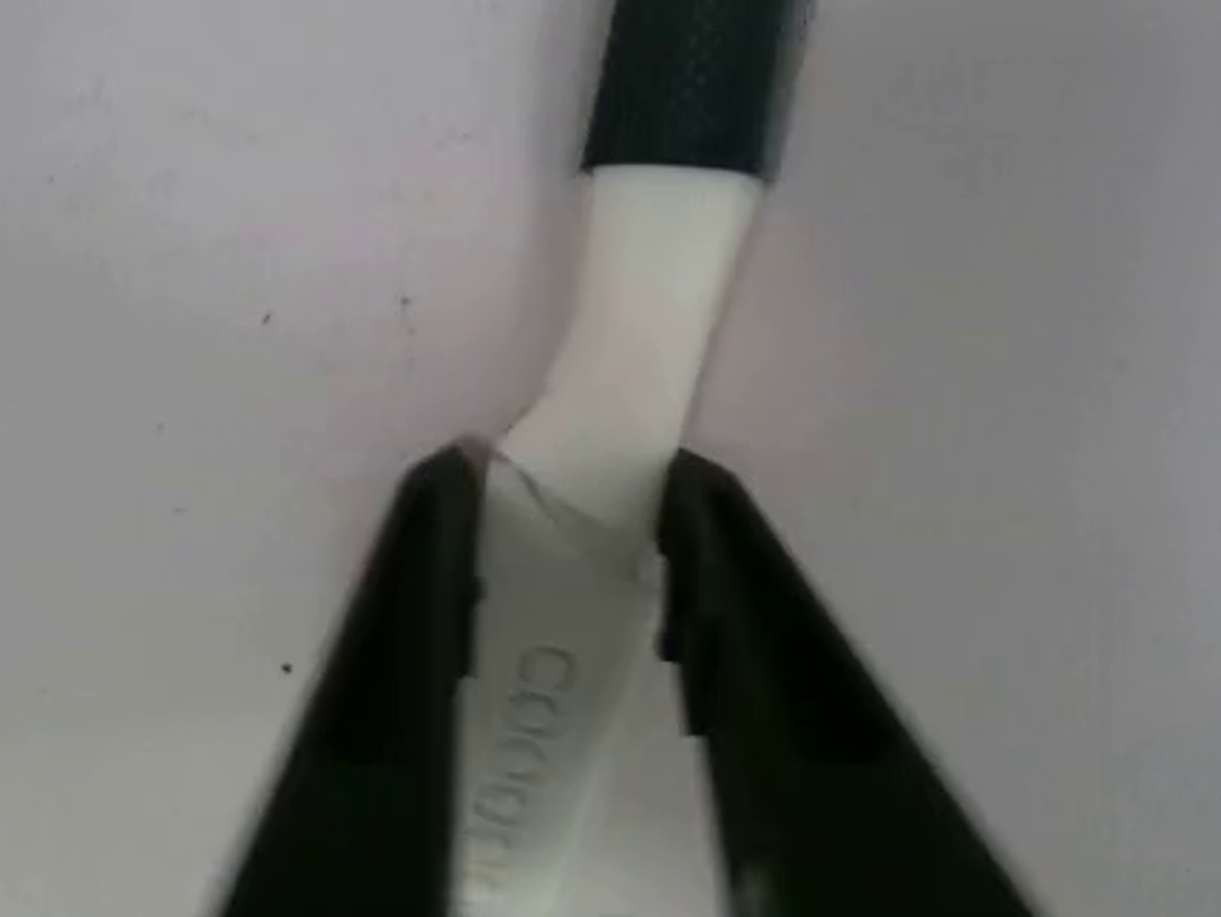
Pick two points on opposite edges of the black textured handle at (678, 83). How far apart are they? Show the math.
Physical size ~ 2.6 cm
Opposite edges: (599, 78), (789, 90)
Size in pixels = sqrt((789 - 599)**2 + (90 - 78)**2) = 190 px
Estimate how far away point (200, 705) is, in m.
0.14
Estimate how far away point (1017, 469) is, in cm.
13.5
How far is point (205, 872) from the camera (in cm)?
15.2
